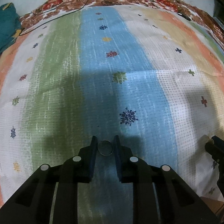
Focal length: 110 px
Question: quick q: the striped cloth located at <62, 82> under 190 millimeters from the cam? Return a boolean.
Answer: true

Question: What is the depth value of pixel <137, 48>? In millimeters, please.
Answer: 167 millimeters

Question: Say the depth of pixel <129, 131>. In millimeters, please.
Answer: 125 millimeters

